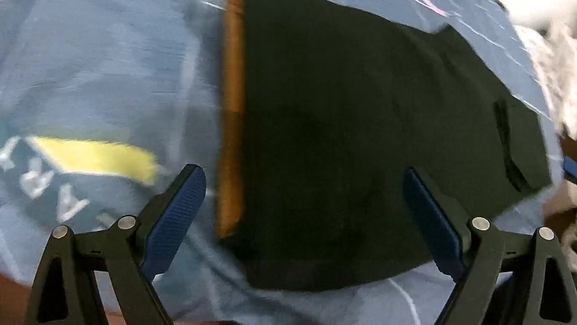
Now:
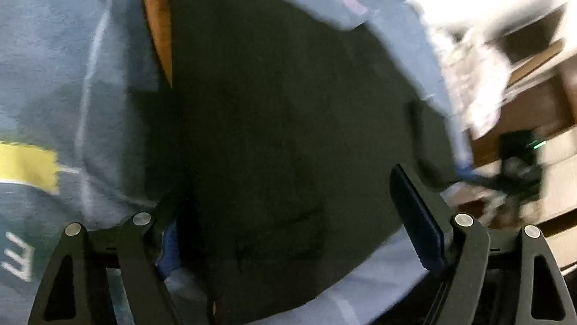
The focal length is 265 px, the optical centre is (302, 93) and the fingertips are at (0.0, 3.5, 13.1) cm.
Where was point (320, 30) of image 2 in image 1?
[398, 37]
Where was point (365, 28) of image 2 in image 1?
[447, 30]
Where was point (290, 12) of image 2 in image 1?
[367, 19]
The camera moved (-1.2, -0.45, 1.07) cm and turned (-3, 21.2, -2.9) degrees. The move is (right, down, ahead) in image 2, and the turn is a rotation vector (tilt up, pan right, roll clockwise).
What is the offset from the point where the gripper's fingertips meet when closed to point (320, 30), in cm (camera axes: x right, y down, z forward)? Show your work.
In image 1: (398, 37)
Lens distortion: too large to triangulate
Depth by eye ≈ 22.5 cm
Right of the camera = (x - centre x) · depth / focal length = (320 - 302) · 22.5 / 265 = 1.5 cm
Down from the camera = (y - centre y) · depth / focal length = (30 - 93) · 22.5 / 265 = -5.3 cm
From the fingertips = (right, down, depth) - fingertips = (1.5, -5.3, 22.5) - (0.0, 3.5, 13.1) = (1.5, -8.8, 9.4) cm
Between the fingers? no
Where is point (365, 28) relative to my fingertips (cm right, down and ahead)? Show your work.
In image 1: (447, 30)
Lens distortion: too large to triangulate
Depth by eye ≈ 34.2 cm
Right of the camera ≈ 8.4 cm
Down from the camera ≈ -8.6 cm
From the fingertips = (right, down, depth) - fingertips = (8.4, -8.6, 34.2) - (0.0, 3.5, 13.1) = (8.4, -12.1, 21.1) cm
Between the fingers? no
